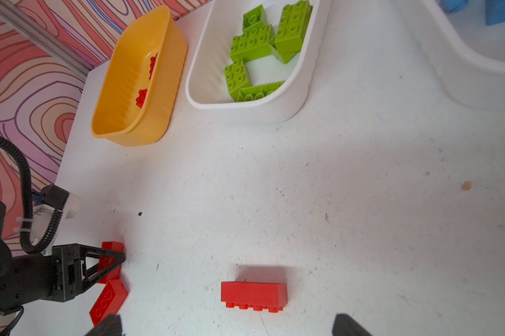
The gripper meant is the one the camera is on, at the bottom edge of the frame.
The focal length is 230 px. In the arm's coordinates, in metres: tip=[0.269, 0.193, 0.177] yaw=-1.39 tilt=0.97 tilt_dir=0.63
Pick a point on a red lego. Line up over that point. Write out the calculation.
Red lego: pixel (258, 295)
Going straight down, the gripper lands at: (310, 305)
Offset right in the image ≈ -0.041 m
Offset up in the image ≈ 0.009 m
Image right, in the arm's axes = (cos(yaw), sin(yaw)) = (cos(-1.39), sin(-1.39)) = (0.180, -0.984)
Image up, in the arm's axes = (-sin(yaw), cos(yaw)) = (0.984, 0.180)
Move = offset right * image right + offset up * image up = -0.041 * (0.180, -0.984) + 0.009 * (0.984, 0.180) = (0.001, 0.042) m
Goal = tip + move = (0.269, 0.193) + (0.001, 0.042) = (0.270, 0.235) m
Length of the move = sqrt(0.001^2 + 0.042^2) = 0.042 m
Lined up to begin with (within 0.02 m)? 0.042 >= 0.02, so no
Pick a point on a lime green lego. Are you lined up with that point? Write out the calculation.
Lime green lego: pixel (294, 18)
Going straight down, the gripper lands at: (310, 305)
Offset right in the image ≈ 0.035 m (measured in the arm's xy plane; from this camera angle, the point appears left of the landing spot)
Offset up in the image ≈ 0.296 m
Image right, in the arm's axes = (cos(yaw), sin(yaw)) = (cos(-1.39), sin(-1.39)) = (0.180, -0.984)
Image up, in the arm's axes = (-sin(yaw), cos(yaw)) = (0.984, 0.180)
Move = offset right * image right + offset up * image up = 0.035 * (0.180, -0.984) + 0.296 * (0.984, 0.180) = (0.298, 0.019) m
Goal = tip + move = (0.269, 0.193) + (0.298, 0.019) = (0.567, 0.212) m
Length of the move = sqrt(0.298^2 + 0.019^2) = 0.299 m
Lined up (within 0.02 m)? 0.299 >= 0.02, so no
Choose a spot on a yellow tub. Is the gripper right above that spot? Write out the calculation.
Yellow tub: pixel (132, 125)
Going straight down, the gripper lands at: (310, 305)
Offset right in the image ≈ -0.223 m
Offset up in the image ≈ 0.243 m
Image right, in the arm's axes = (cos(yaw), sin(yaw)) = (cos(-1.39), sin(-1.39)) = (0.180, -0.984)
Image up, in the arm's axes = (-sin(yaw), cos(yaw)) = (0.984, 0.180)
Move = offset right * image right + offset up * image up = -0.223 * (0.180, -0.984) + 0.243 * (0.984, 0.180) = (0.199, 0.263) m
Goal = tip + move = (0.269, 0.193) + (0.199, 0.263) = (0.468, 0.456) m
Length of the move = sqrt(0.199^2 + 0.263^2) = 0.330 m
Lined up (within 0.02 m)? 0.330 >= 0.02, so no
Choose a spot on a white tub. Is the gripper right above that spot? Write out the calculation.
White tub: pixel (206, 91)
Going straight down, the gripper lands at: (310, 305)
Offset right in the image ≈ -0.103 m
Offset up in the image ≈ 0.273 m
Image right, in the arm's axes = (cos(yaw), sin(yaw)) = (cos(-1.39), sin(-1.39)) = (0.180, -0.984)
Image up, in the arm's axes = (-sin(yaw), cos(yaw)) = (0.984, 0.180)
Move = offset right * image right + offset up * image up = -0.103 * (0.180, -0.984) + 0.273 * (0.984, 0.180) = (0.250, 0.150) m
Goal = tip + move = (0.269, 0.193) + (0.250, 0.150) = (0.519, 0.343) m
Length of the move = sqrt(0.250^2 + 0.150^2) = 0.292 m
Lined up (within 0.02 m)? 0.292 >= 0.02, so no
